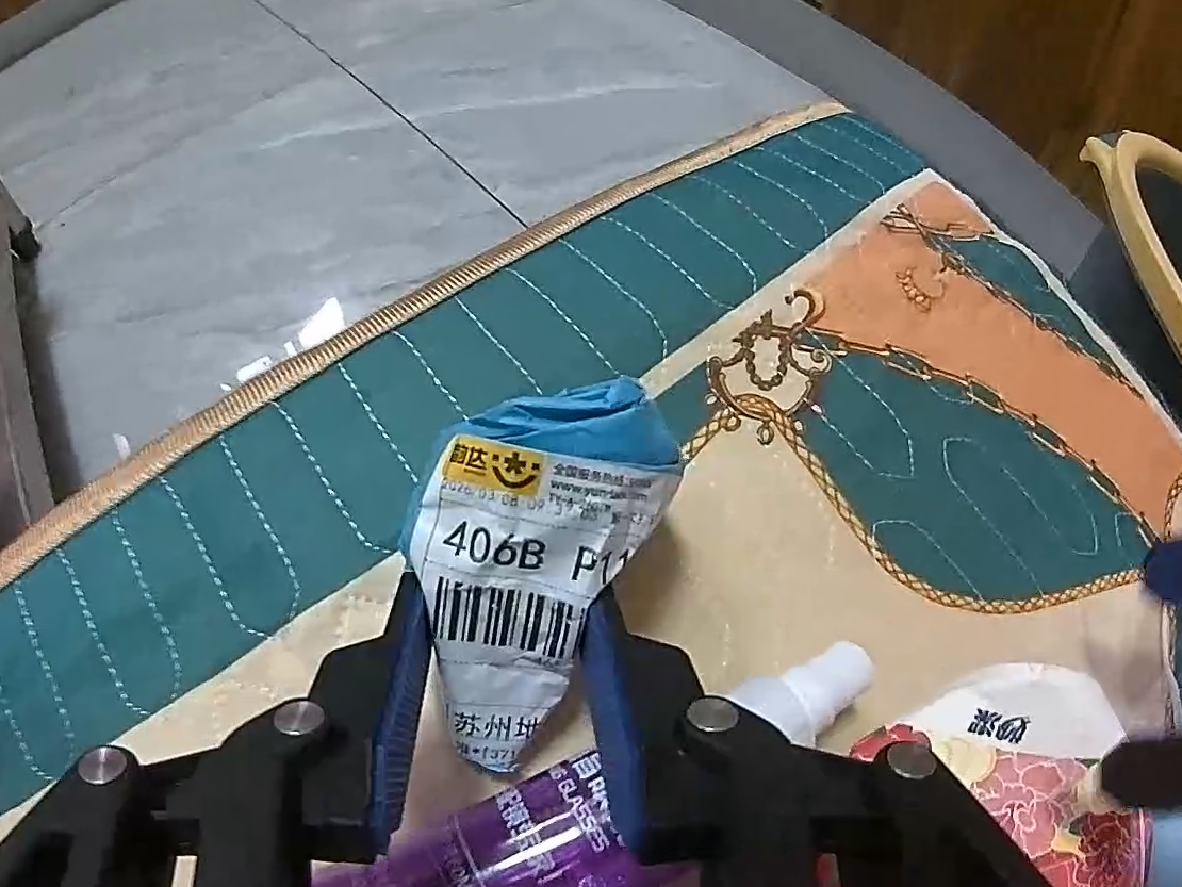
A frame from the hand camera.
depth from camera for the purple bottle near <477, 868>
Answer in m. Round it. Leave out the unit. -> 0.09
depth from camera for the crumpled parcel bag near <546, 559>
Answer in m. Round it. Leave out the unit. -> 0.11
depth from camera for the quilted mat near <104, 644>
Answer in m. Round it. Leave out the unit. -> 0.14
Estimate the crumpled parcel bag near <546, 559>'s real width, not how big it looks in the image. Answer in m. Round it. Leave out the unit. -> 0.04
